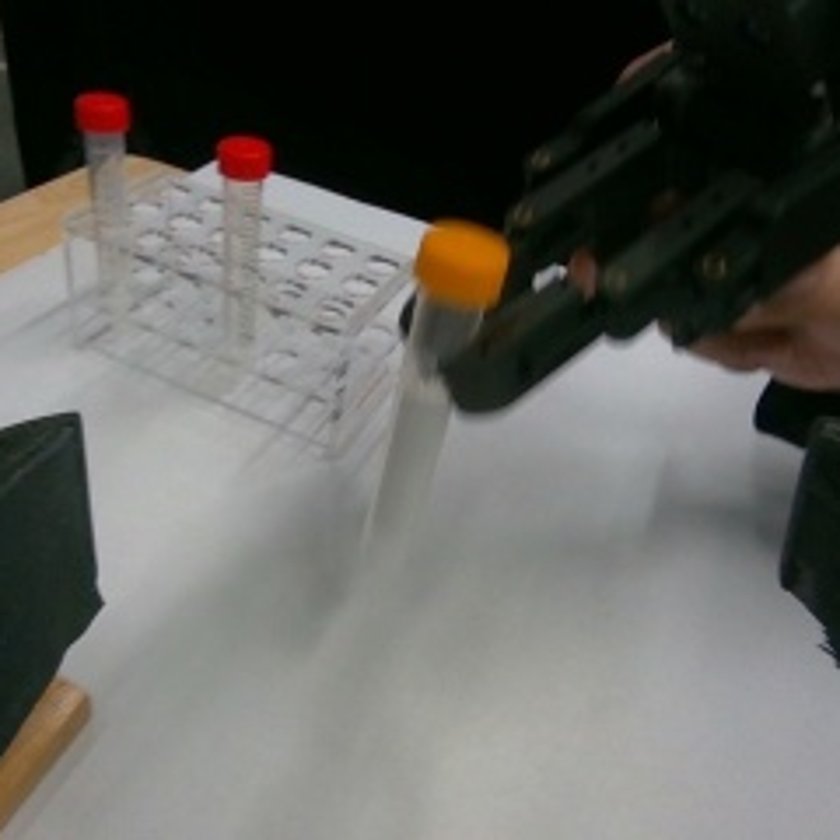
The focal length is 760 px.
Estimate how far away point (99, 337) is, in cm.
40.4
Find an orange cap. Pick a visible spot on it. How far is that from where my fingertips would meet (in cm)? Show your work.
Where the fingertips would meet: at (432, 471), depth ≈ 11.4 cm
Orange cap: at (463, 257), depth ≈ 17.2 cm
Ahead = object depth − fingertip depth = 17.2 − 11.4 = 5.8 cm
Right of the fingertips ≈ 1.2 cm
Down from the fingertips ≈ -4.5 cm
Straight-line distance = √(ahead² + right² + down²) = √(5.8² + 1.2² + (-4.5)²) = 7.4 cm
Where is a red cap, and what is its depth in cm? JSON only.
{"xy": [246, 155], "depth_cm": 30.0}
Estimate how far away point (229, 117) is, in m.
1.30
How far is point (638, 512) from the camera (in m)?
0.36
